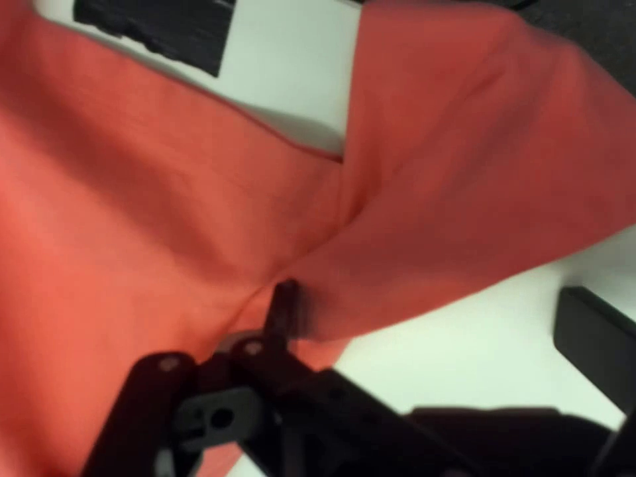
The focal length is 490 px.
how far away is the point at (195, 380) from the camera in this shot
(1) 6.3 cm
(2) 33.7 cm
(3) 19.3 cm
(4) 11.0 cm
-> 4
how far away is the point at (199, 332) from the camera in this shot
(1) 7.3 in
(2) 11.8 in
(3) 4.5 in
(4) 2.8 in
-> 1
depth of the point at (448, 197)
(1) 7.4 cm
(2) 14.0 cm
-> 2
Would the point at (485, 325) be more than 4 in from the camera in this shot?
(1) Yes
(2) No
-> 1
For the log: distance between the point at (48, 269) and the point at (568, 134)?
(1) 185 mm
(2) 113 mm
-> 1
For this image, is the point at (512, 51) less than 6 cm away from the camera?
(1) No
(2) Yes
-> 1
